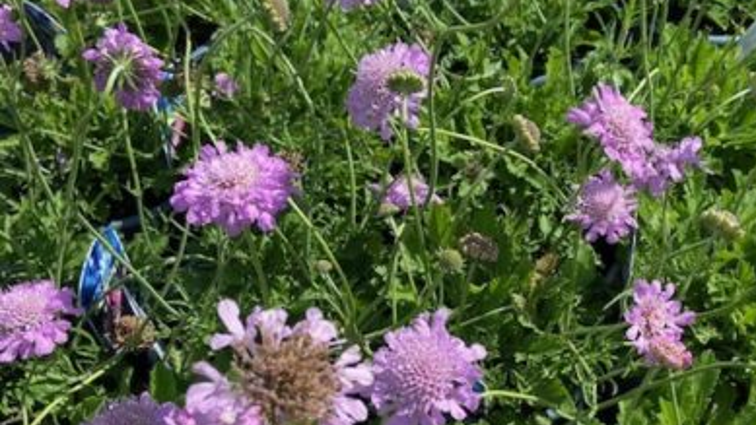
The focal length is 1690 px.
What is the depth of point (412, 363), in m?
0.815
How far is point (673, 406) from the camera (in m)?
1.013
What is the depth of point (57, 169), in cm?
119.3
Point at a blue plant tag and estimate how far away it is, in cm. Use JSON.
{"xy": [100, 266], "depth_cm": 96.9}
